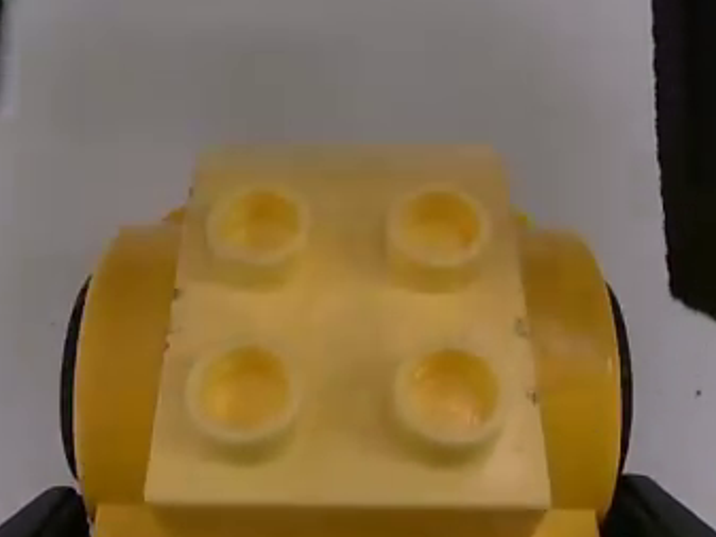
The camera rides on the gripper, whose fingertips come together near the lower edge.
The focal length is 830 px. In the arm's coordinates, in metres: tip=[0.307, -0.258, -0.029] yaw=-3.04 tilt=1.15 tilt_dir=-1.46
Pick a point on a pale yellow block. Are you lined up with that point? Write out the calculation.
Pale yellow block: at (345, 380)
Spot straight below the gripper: (345, 529)
Gap right in the picture: about 0.001 m
Gap up in the picture: about 0.000 m
Picture right, in the arm's axes = (cos(yaw), sin(yaw)) = (cos(-3.04), sin(-3.04)) = (-0.995, -0.101)
Picture up, in the arm's axes = (-sin(yaw), cos(yaw)) = (0.101, -0.995)
Move = gap right * picture right + gap up * picture up = 0.001 * (-0.995, -0.101) + 0.000 * (0.101, -0.995) = (-0.001, 0.000) m
New position = tip + move = (0.307, -0.258) + (-0.001, 0.000) = (0.306, -0.258) m
Length of the move = sqrt((-0.001)^2 + 0.000^2) = 0.001 m
Lined up (within 0.02 m)? 0.001 < 0.02, so yes
